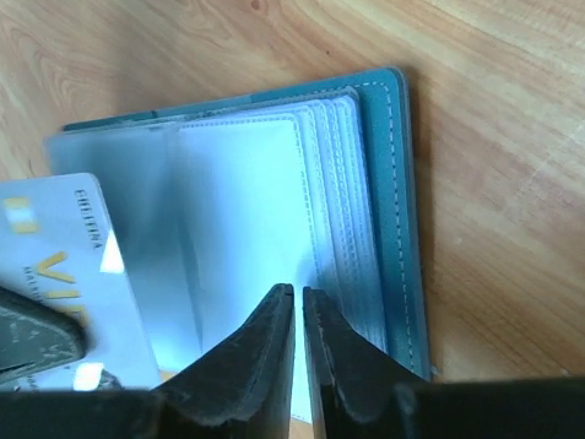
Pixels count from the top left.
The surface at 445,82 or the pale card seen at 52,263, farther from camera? pale card seen at 52,263
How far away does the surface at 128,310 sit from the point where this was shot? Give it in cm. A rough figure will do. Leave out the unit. 17
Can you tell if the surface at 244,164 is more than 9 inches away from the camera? no
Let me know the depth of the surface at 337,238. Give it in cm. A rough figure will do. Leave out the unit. 14
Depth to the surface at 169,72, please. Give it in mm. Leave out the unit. 212
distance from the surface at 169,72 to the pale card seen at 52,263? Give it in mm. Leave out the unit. 91
